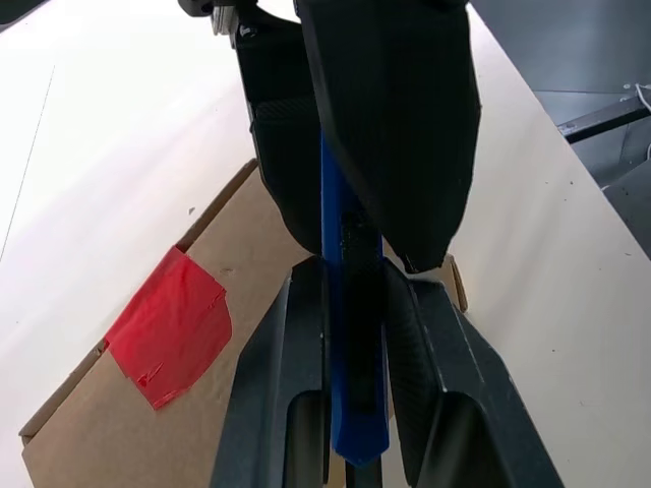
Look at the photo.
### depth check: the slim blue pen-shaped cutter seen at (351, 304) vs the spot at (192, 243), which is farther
The spot at (192, 243)

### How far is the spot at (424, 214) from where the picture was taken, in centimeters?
7.9 cm

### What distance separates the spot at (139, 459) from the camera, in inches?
5.0 in

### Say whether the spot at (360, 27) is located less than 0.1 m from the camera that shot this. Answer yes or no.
Yes

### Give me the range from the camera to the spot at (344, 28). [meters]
0.069 m

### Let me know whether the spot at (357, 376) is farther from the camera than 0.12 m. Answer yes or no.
No

